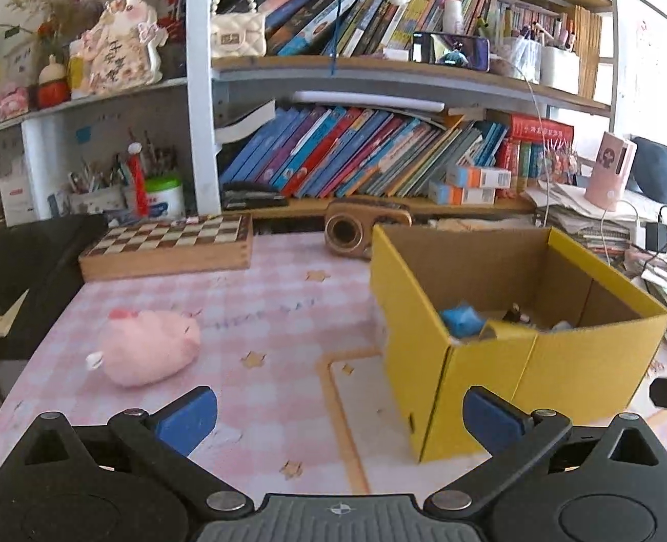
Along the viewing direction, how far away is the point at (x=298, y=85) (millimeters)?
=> 780 mm
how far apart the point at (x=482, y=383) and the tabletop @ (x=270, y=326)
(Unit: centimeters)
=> 26.7 cm
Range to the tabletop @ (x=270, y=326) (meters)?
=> 0.434 m
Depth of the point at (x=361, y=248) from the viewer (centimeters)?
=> 58.8 cm
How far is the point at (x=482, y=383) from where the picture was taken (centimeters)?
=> 22.8 cm
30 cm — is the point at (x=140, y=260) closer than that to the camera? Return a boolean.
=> false
